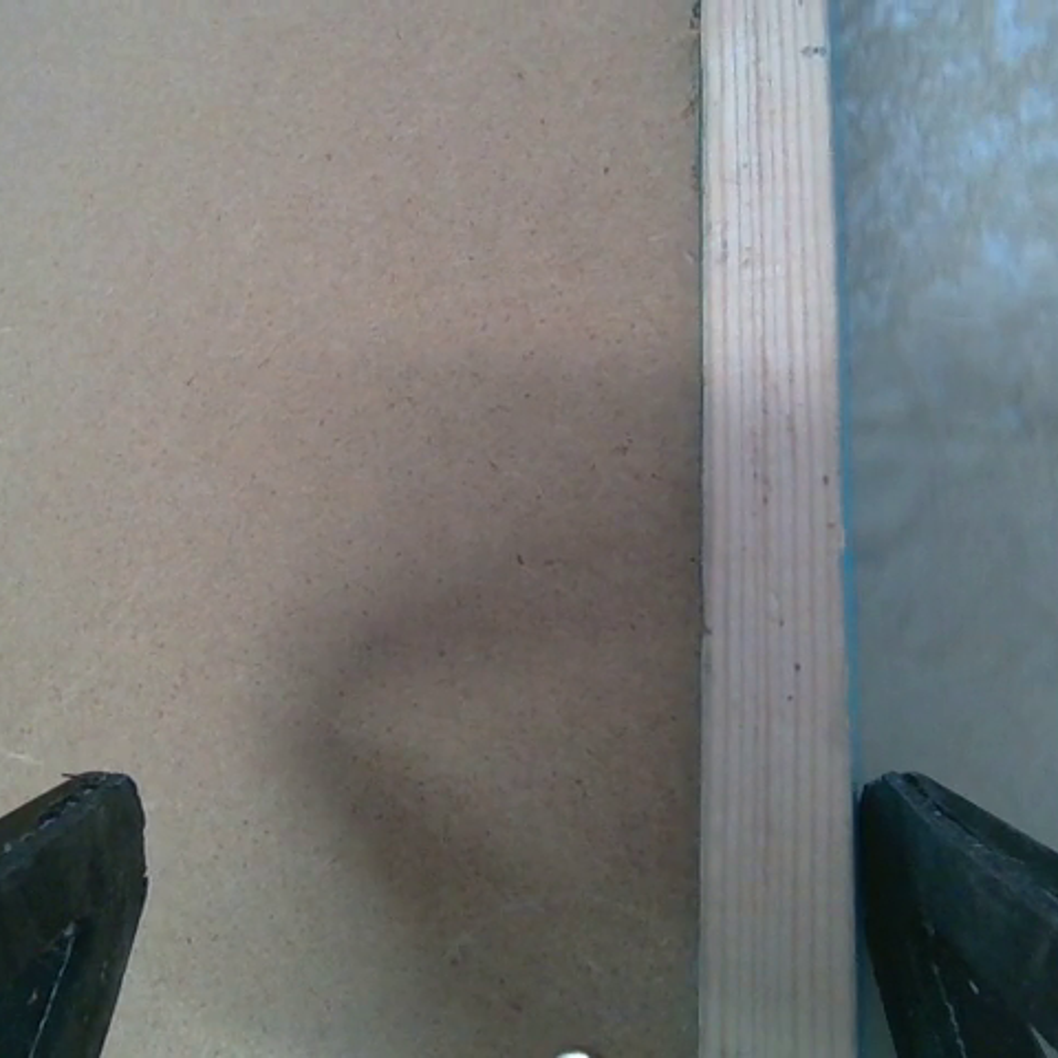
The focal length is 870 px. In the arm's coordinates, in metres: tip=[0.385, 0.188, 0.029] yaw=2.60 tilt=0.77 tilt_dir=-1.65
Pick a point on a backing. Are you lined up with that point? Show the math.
Backing: pixel (228, 441)
Spot straight below the gripper: (549, 811)
Offset right in the picture ≈ -0.055 m
Offset up in the picture ≈ 0.057 m
Picture right, in the arm's axes = (cos(yaw), sin(yaw)) = (cos(2.60), sin(2.60)) = (-0.857, 0.516)
Picture up, in the arm's axes = (-sin(yaw), cos(yaw)) = (-0.516, -0.857)
Move = offset right × picture right + offset up × picture up = -0.055 × (-0.857, 0.516) + 0.057 × (-0.516, -0.857) = (0.018, -0.077) m
Goal = tip + move = (0.385, 0.188) + (0.018, -0.077) = (0.403, 0.111) m
Distance to move = √(0.018² + (-0.077)²) = 0.079 m
Lined up (within 0.02 m)? 0.079 ≥ 0.02, so no
